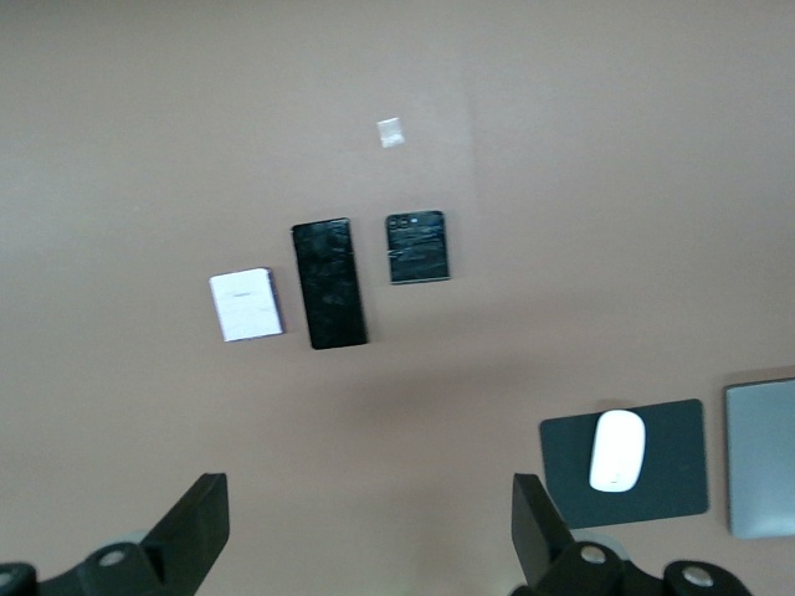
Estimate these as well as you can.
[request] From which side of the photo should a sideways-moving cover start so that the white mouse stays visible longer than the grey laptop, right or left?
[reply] right
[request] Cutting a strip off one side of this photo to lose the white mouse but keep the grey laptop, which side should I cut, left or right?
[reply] left
